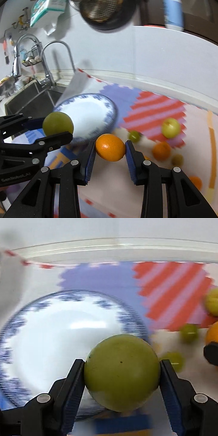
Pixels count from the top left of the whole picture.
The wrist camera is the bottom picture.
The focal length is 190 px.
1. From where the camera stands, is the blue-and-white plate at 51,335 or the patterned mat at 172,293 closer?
The blue-and-white plate.
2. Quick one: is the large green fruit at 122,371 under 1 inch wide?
No.
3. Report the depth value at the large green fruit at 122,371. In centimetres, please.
Approximately 9.7 centimetres.
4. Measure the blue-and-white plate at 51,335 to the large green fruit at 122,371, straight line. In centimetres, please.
Approximately 19.5 centimetres.
